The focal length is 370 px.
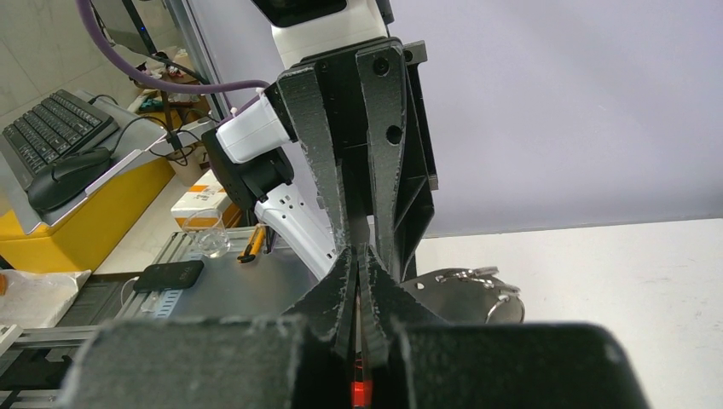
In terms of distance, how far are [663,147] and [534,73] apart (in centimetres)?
31.2

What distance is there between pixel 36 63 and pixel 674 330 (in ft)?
10.46

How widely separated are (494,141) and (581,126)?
0.16m

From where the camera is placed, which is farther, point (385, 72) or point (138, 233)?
point (138, 233)

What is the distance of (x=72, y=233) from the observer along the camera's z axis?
1991mm

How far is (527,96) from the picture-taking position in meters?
0.65

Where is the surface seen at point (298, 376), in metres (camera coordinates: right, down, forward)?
(-0.006, 0.015, 0.034)

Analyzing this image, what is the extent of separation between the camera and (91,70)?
257.5 cm

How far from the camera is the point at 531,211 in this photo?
0.80m

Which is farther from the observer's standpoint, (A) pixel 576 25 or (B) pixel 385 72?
(A) pixel 576 25

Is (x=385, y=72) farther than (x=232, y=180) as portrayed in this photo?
No

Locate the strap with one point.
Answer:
(360, 393)

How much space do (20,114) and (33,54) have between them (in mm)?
393

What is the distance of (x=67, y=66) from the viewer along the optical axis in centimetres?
242.1

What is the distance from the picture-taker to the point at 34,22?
2231 mm

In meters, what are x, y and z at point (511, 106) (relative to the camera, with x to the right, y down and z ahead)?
(0.270, -0.184, 0.664)

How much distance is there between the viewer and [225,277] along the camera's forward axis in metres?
0.80

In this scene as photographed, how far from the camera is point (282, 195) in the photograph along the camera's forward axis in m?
0.54
